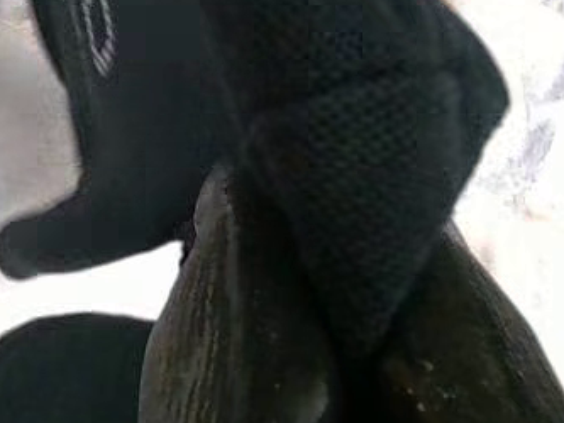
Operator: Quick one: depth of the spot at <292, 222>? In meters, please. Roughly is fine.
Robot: 0.06m
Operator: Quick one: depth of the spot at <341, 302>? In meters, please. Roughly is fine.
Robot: 0.06m
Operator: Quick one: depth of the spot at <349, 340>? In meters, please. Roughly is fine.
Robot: 0.06m
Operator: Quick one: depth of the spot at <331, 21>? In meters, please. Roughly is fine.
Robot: 0.06m
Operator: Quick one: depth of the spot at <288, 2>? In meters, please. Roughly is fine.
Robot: 0.06m
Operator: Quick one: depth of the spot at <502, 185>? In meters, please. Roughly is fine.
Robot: 0.92m
